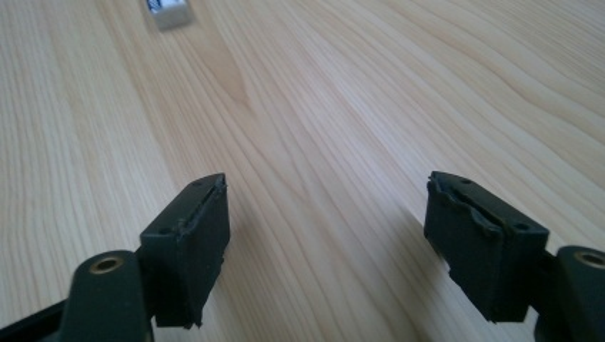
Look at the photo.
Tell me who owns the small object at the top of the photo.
I can't tell who owns it from the photo.
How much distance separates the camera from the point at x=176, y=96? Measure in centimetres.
About 13.4 cm.
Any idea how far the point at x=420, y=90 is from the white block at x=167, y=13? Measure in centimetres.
About 13.2 cm.
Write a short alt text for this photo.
Two black gripper fingers reach over a pale wood-grain surface, with a small whitish object partly visible at the top edge.
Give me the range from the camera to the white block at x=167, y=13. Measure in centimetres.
About 15.9 cm.
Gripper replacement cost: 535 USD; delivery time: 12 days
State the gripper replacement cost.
535 USD
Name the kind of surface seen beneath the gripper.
Light wood-grain surface
